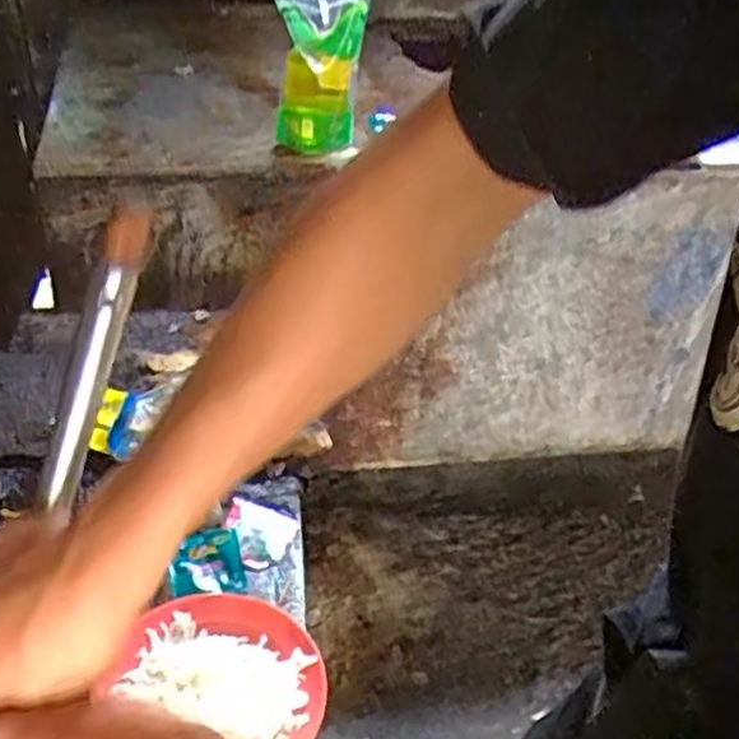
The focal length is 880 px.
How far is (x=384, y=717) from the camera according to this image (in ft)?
4.960

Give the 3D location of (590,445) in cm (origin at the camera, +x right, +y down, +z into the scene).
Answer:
(47.2, 16.2, 187.7)

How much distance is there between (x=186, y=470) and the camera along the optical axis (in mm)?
399

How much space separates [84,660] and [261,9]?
52.88 inches

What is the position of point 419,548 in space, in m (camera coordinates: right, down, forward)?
(0.101, 0.359, 1.758)

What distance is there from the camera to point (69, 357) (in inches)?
48.97

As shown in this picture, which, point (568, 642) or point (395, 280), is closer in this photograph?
point (395, 280)

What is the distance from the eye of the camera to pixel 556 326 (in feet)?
5.311

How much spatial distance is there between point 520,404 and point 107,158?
2.963 ft

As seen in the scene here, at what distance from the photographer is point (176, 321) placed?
131.1 cm

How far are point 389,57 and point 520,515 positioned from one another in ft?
3.117

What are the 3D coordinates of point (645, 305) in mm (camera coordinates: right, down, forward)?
(525, -122, 1670)

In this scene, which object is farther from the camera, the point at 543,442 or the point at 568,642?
the point at 543,442

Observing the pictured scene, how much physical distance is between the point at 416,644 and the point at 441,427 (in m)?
0.409

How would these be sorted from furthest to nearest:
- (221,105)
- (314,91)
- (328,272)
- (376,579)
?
(376,579) > (221,105) > (314,91) > (328,272)

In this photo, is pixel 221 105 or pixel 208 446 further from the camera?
pixel 221 105

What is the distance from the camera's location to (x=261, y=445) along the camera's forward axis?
1.346ft

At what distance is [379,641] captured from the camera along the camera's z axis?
161.8 centimetres

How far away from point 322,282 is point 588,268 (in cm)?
123.8

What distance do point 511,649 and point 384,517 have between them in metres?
0.348

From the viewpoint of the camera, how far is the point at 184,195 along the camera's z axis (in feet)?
4.319

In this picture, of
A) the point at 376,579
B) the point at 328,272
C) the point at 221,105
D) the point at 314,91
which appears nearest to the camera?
the point at 328,272

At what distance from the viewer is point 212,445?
0.399 meters
